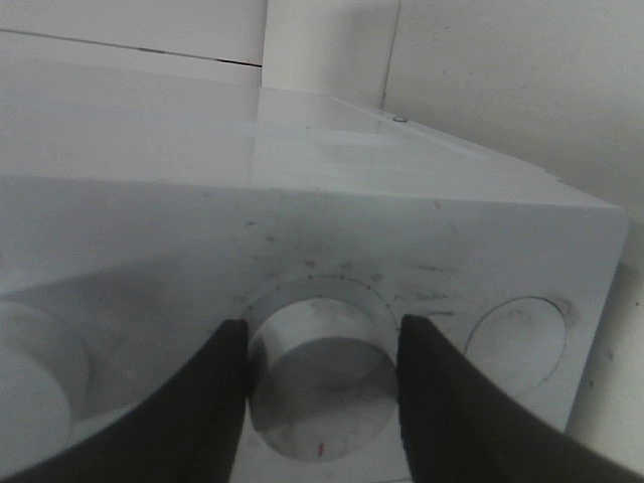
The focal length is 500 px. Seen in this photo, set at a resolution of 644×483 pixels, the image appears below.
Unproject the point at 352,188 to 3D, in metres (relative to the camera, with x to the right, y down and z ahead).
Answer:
(0.008, -0.009, 0.127)

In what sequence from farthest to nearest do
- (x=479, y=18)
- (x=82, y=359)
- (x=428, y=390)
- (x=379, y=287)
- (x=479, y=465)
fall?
(x=479, y=18) > (x=379, y=287) > (x=82, y=359) > (x=428, y=390) > (x=479, y=465)

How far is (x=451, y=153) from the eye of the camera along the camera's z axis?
0.204 meters

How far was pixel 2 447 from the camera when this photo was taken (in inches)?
4.09

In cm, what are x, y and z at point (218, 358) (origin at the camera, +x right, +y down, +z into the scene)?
(-1.9, 2.5, 9.4)

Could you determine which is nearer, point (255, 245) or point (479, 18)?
point (255, 245)

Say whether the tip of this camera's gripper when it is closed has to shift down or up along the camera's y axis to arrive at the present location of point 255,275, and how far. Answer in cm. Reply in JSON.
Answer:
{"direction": "up", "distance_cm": 1.8}

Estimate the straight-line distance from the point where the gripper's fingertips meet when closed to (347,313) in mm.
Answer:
11

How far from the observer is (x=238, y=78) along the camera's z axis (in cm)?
90.7

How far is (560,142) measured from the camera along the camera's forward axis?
205 millimetres

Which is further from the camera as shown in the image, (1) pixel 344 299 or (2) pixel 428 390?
(1) pixel 344 299

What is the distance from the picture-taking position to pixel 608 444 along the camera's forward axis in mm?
176

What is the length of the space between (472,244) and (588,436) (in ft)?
0.336

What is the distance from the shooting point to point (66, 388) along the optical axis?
0.342 feet

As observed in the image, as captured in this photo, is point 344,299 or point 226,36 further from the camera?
point 226,36

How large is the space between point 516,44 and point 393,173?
12.8 cm

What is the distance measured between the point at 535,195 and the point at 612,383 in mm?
79

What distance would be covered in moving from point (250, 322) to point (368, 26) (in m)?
0.357

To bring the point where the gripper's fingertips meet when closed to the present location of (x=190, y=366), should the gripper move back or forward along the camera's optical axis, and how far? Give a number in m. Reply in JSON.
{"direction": "back", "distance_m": 0.029}

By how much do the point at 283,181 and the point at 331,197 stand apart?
0.013 metres

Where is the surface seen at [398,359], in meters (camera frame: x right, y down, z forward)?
(0.017, 0.030, 0.110)

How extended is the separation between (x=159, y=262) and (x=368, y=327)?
5.1cm

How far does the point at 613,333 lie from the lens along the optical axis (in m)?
0.176

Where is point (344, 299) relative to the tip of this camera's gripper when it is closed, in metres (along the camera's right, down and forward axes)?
(0.006, -0.011, 0.012)

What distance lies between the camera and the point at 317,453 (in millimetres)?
118

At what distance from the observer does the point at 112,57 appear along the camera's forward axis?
0.833 metres

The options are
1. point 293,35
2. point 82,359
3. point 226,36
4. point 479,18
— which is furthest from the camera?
point 226,36
